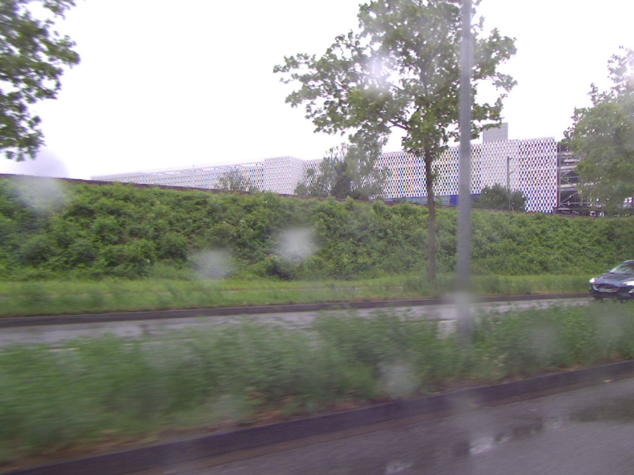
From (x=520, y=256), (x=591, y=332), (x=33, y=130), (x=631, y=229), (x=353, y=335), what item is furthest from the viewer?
(x=631, y=229)

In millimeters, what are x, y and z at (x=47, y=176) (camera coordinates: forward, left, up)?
(28827, 15338, 3320)

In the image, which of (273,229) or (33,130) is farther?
(273,229)

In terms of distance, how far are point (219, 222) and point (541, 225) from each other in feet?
96.7

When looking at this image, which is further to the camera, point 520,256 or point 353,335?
point 520,256

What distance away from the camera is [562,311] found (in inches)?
276

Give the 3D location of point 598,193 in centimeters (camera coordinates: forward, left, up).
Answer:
(2624, -1623, 247)

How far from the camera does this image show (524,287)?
1681 cm

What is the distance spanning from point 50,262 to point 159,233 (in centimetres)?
541

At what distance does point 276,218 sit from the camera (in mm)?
31409

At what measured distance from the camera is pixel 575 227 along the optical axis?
4473 centimetres

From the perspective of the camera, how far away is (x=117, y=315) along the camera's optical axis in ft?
35.2

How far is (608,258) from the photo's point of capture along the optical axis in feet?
135

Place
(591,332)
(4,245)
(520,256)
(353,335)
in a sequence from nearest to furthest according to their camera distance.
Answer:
(353,335)
(591,332)
(4,245)
(520,256)

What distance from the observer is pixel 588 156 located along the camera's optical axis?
22.4 metres

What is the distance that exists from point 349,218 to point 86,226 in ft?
53.4

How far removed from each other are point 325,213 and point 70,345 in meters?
24.1

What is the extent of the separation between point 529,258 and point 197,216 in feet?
81.6

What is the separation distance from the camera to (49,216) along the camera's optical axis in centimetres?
2578

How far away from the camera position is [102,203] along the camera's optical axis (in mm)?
27512

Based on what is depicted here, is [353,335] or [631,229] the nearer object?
[353,335]

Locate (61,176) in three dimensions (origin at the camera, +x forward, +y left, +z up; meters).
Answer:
(31.09, 15.72, 3.61)

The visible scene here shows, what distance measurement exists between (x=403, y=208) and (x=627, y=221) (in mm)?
31184
